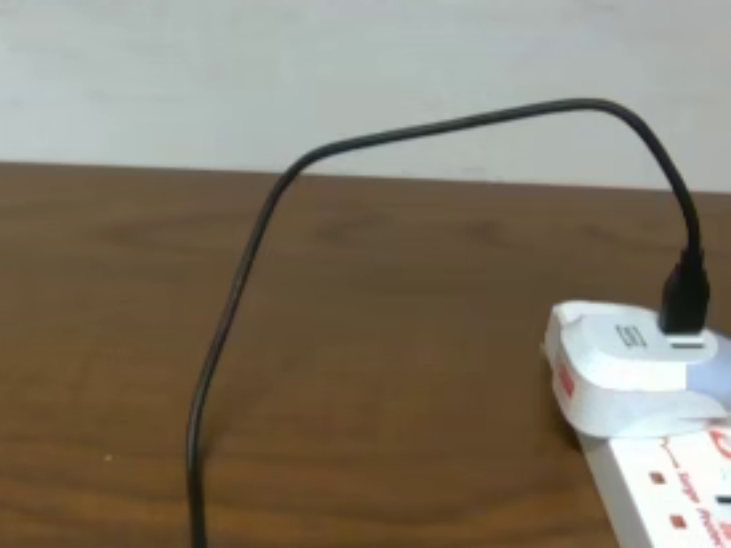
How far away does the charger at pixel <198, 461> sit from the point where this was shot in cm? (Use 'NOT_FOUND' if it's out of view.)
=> Roughly 35.0 cm
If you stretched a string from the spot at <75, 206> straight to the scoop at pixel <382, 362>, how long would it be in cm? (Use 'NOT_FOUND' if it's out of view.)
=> NOT_FOUND
